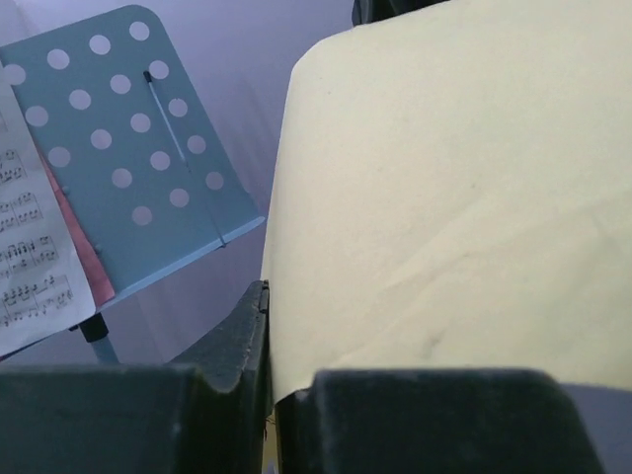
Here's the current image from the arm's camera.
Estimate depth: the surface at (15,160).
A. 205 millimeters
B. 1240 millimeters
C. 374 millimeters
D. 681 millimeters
C

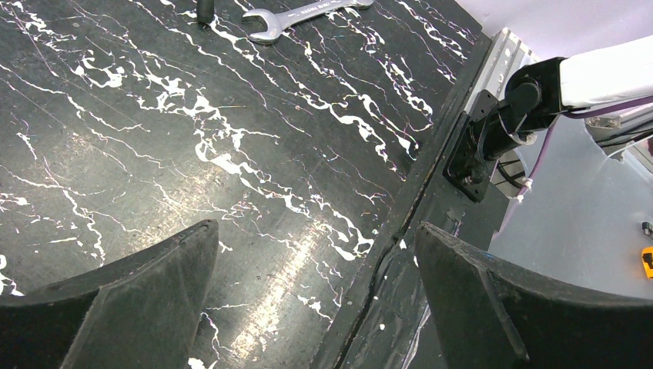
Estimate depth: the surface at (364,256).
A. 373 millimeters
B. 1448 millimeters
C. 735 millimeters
A

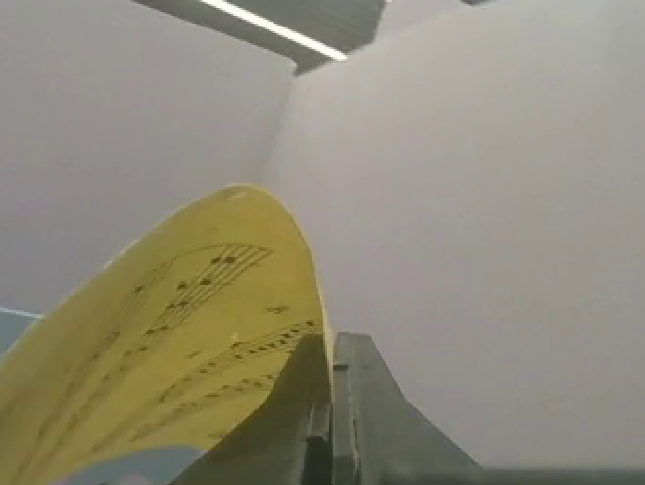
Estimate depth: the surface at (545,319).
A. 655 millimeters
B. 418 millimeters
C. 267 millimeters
B

